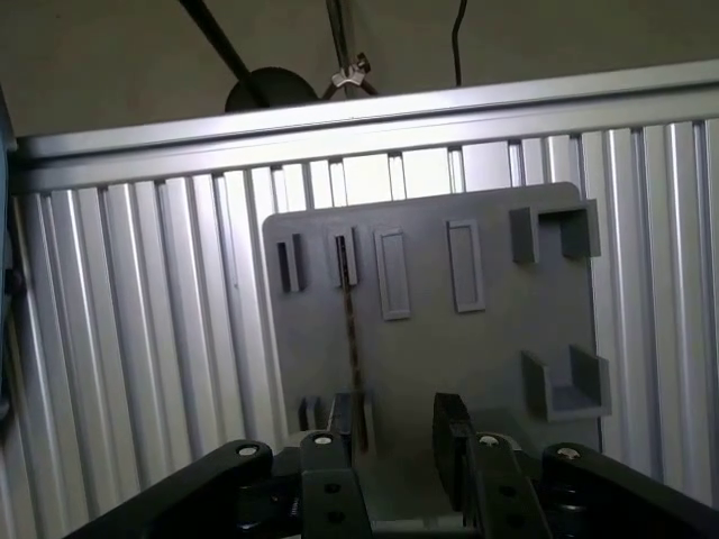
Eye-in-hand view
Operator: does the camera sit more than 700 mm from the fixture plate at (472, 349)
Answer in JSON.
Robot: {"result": false}
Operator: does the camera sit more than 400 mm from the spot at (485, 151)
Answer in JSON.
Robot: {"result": false}
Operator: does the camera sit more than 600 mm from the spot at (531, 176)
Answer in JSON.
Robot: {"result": false}
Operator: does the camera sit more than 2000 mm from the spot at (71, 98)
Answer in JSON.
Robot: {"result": false}
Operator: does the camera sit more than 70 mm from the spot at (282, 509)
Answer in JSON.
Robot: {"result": true}
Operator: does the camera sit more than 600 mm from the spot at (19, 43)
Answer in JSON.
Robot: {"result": true}
